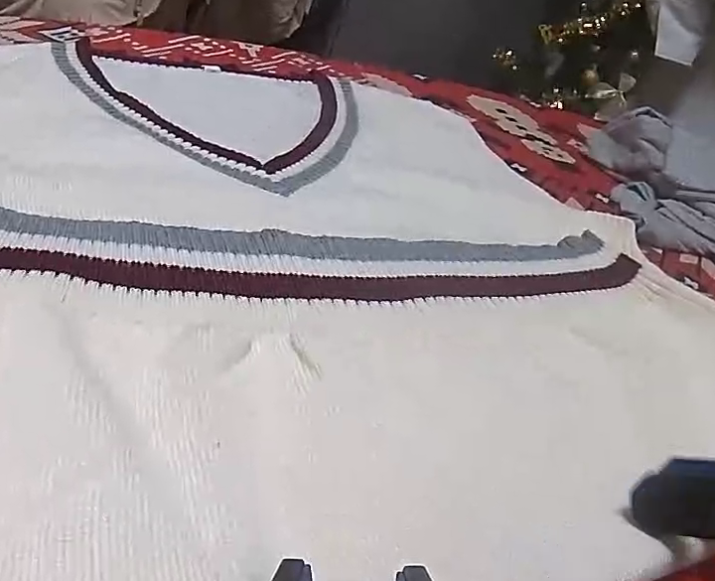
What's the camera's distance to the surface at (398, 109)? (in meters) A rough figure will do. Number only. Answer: 0.50
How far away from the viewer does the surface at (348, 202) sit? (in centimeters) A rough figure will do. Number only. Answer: 35
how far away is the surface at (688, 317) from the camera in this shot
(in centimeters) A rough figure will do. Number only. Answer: 35
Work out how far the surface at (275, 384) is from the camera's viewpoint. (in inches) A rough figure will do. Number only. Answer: 9
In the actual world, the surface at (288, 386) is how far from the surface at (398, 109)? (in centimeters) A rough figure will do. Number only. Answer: 33
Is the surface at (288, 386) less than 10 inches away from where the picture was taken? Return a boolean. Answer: true
